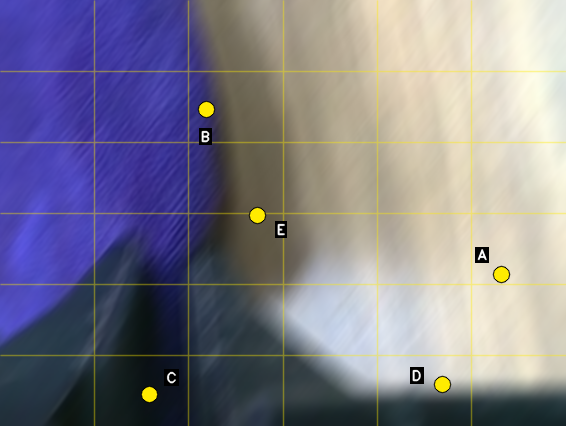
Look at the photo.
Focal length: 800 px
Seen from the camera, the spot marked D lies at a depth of 18.1 centimetres.
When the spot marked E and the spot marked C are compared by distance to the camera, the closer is the spot marked C.
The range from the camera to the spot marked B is 15.9 centimetres.
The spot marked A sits 16.9 centimetres from the camera.
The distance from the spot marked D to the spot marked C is 7.2 centimetres.
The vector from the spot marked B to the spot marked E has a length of 2.7 centimetres.
